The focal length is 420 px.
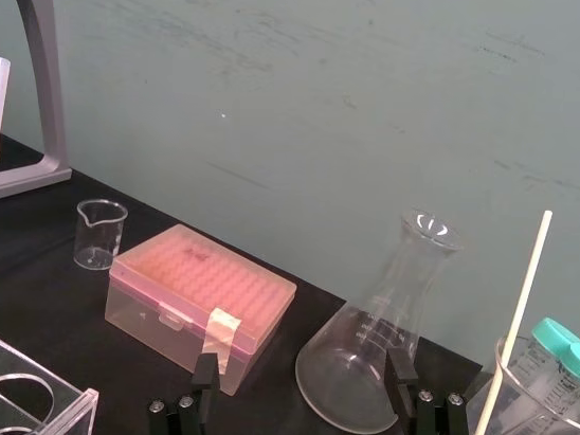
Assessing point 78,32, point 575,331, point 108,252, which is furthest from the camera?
point 78,32

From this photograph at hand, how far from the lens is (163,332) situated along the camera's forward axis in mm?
287

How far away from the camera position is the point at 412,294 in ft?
0.87

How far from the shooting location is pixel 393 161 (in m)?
0.64

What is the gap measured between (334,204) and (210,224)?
0.24m

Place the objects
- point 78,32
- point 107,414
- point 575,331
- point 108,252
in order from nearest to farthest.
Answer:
point 107,414, point 108,252, point 575,331, point 78,32

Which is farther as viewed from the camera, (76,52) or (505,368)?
(76,52)

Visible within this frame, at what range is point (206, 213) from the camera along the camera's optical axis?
0.77 meters

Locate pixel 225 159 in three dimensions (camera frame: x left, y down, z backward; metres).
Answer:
(0.111, -0.101, -0.719)

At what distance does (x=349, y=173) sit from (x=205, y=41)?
1.024 ft

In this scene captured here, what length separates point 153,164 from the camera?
30.17 inches

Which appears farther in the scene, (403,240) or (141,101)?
(141,101)

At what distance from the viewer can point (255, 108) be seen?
67.5cm

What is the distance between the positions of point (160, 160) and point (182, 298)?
1.759 feet

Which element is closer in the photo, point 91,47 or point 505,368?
point 505,368

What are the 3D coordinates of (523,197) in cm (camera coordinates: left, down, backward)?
(-33.1, -2.9, -59.8)

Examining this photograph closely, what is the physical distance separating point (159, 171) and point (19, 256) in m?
0.45

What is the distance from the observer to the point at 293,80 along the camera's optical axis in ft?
2.11

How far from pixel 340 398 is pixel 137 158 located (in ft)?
2.06

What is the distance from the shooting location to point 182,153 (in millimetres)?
741

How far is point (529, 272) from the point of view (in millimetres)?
291

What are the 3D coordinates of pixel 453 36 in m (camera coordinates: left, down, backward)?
(-0.219, -0.244, -0.563)

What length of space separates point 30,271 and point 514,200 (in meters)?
0.60
